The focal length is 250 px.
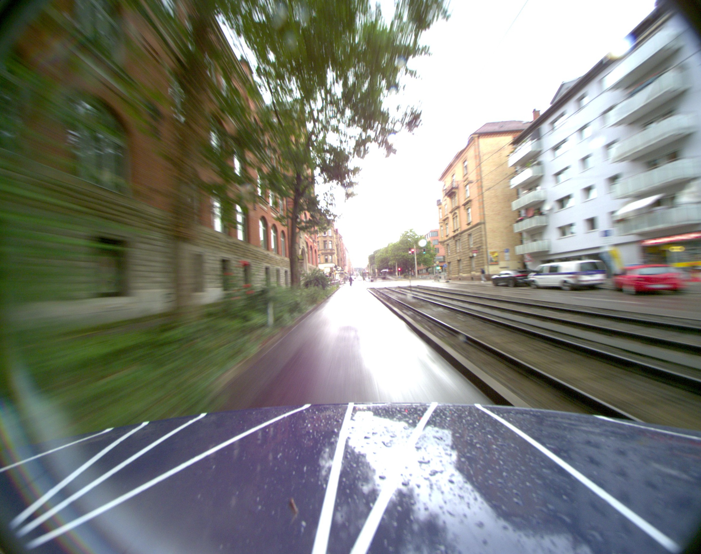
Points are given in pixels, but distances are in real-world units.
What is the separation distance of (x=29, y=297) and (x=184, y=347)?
3.51 meters

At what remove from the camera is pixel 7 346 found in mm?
1495

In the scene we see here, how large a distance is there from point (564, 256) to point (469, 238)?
13257mm

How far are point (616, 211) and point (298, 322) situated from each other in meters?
25.7

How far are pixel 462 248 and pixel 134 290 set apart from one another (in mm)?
40063

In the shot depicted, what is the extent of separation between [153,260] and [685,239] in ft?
94.4

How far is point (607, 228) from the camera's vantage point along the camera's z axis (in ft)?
65.4

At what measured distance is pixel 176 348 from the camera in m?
4.46

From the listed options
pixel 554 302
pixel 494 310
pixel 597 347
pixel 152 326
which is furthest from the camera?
pixel 554 302

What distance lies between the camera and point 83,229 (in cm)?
689

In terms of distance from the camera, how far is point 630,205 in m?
17.3

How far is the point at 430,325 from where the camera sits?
38.4 feet

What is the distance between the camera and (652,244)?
55.6 ft

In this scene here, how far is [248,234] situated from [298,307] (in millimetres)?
10663

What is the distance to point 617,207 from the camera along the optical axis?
17883mm

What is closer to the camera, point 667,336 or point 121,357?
point 121,357

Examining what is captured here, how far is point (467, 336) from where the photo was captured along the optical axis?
8924mm

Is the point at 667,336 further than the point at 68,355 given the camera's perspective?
Yes

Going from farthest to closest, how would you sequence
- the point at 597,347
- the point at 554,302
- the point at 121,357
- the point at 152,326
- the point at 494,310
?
the point at 554,302 > the point at 494,310 > the point at 152,326 > the point at 597,347 > the point at 121,357

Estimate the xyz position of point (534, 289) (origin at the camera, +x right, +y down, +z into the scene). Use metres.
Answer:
(14.62, 0.74, 19.70)

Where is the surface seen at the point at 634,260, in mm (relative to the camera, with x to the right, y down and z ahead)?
(21054, -1450, 18308)

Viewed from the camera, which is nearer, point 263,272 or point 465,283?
point 263,272

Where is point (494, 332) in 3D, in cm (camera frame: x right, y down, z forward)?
(513, 191, 884)
